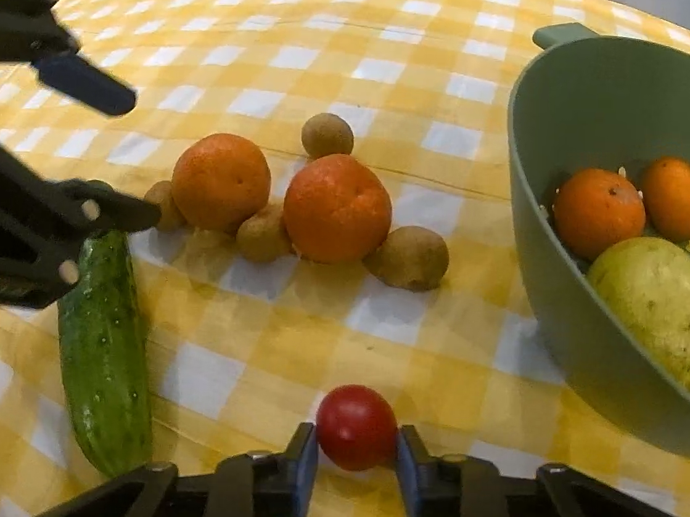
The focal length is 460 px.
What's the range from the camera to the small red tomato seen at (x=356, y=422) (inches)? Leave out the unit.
5.6
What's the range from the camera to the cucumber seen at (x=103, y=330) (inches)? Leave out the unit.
6.3
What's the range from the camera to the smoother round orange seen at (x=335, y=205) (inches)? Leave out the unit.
6.9
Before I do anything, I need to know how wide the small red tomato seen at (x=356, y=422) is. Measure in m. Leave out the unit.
0.026
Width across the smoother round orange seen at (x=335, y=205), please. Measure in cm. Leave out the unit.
4.4
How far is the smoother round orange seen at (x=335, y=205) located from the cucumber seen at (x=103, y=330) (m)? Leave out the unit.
0.104
